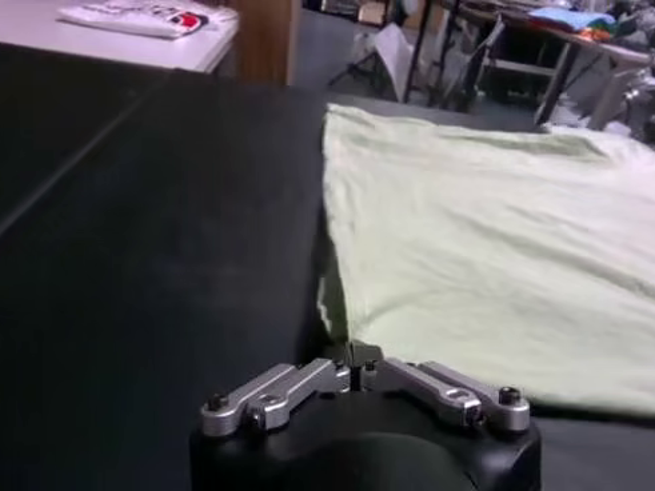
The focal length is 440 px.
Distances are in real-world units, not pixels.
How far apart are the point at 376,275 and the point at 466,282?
0.217 ft

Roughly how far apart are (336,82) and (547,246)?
129.88 inches

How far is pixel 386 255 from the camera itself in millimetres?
332

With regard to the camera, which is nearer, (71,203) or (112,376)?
(112,376)

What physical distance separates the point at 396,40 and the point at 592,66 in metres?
1.450

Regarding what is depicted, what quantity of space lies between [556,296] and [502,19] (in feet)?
7.022

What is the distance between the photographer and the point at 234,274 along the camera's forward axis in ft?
0.979

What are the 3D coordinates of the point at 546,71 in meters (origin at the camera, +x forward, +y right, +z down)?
(3.538, 1.784, -1.418)

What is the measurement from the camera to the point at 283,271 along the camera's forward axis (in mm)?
309

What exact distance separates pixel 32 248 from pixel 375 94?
3.273 m

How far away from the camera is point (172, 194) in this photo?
14.40 inches

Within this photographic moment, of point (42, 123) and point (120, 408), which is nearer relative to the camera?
point (120, 408)

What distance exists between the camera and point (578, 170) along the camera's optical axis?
544 millimetres

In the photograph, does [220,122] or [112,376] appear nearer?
[112,376]

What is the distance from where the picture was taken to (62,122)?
1.443ft

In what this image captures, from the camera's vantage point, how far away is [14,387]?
20.9cm

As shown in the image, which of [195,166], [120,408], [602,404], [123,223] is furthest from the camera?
[195,166]

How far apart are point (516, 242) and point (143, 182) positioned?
0.323 metres

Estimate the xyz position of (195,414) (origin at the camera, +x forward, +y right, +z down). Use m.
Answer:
(0.213, -0.064, 0.082)

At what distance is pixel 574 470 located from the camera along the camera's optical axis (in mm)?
215

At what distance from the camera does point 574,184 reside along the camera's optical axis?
500mm

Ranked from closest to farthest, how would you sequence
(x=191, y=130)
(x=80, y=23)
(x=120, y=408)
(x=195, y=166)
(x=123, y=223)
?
(x=120, y=408) → (x=123, y=223) → (x=195, y=166) → (x=191, y=130) → (x=80, y=23)

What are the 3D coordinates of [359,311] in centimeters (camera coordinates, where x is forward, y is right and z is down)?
(28.4, 2.1, 4.3)
